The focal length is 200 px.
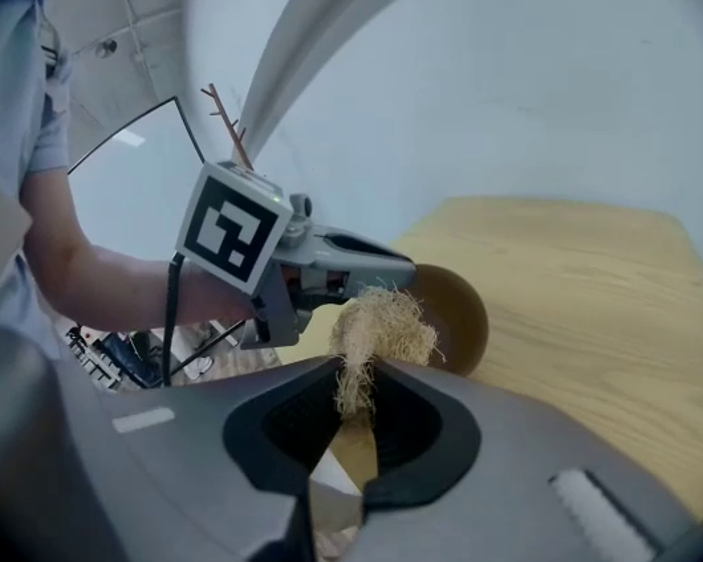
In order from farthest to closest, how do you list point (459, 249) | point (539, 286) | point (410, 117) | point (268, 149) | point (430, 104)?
1. point (268, 149)
2. point (410, 117)
3. point (430, 104)
4. point (459, 249)
5. point (539, 286)

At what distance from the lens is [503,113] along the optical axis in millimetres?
267

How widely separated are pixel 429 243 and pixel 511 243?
0.152 metres

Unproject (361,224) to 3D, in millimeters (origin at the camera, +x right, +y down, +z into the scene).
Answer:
(48, -274, 944)

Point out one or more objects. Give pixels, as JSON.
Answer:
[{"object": "bowl", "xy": [460, 314]}]

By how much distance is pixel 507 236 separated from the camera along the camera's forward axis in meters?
0.284

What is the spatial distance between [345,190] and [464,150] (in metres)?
0.574

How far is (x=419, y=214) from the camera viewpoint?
0.637 meters

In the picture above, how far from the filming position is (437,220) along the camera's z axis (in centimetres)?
43.3

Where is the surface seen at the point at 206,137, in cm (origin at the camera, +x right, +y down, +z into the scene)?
(-187.0, -176.9, 183.7)

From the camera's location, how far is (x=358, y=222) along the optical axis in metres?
0.946

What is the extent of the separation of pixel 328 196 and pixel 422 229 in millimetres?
730

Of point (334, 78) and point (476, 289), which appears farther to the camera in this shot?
point (334, 78)

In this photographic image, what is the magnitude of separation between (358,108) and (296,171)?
69.3 cm

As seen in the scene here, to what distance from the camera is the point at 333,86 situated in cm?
51.3

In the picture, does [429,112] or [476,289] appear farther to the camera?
[429,112]

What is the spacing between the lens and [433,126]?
15.90 inches

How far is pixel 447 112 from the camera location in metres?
0.351
